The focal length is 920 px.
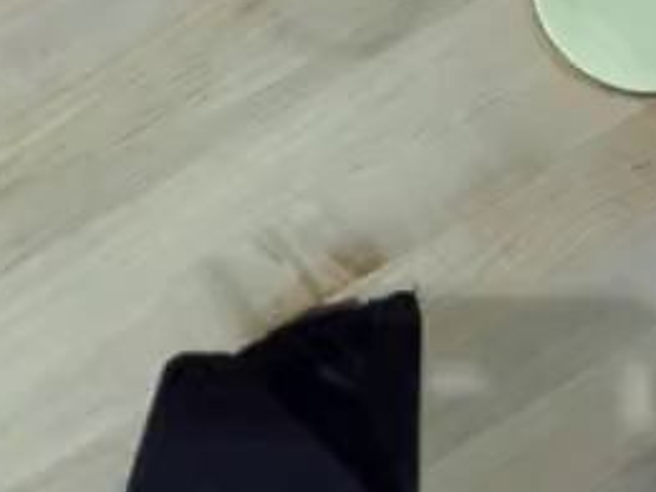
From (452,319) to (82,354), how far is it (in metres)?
0.176

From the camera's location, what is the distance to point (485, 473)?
419 millimetres

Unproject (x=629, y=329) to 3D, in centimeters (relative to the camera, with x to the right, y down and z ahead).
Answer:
(14.2, 3.9, 42.1)

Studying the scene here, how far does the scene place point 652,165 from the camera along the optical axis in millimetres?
432

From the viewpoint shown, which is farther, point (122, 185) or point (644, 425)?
point (122, 185)

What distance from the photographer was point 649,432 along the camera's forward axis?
413 mm

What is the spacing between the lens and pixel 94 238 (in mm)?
456

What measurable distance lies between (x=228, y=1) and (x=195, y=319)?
0.159 metres

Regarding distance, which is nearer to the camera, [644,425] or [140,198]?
[644,425]

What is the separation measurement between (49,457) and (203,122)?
0.570 feet

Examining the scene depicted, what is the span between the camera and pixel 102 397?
44.3cm

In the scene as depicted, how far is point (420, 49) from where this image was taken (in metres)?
0.453

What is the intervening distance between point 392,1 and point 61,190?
0.187 m

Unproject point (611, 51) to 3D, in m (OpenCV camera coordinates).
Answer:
(0.138, -0.095, 0.436)

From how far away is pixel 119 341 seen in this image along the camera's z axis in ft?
1.466

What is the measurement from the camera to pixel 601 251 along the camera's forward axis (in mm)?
428

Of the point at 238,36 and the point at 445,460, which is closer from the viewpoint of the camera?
the point at 445,460

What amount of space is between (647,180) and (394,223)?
0.124 meters

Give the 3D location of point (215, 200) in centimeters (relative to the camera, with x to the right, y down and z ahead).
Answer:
(-5.3, -2.2, 45.2)

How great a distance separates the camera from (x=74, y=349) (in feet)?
1.471

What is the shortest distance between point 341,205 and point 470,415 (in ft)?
0.383
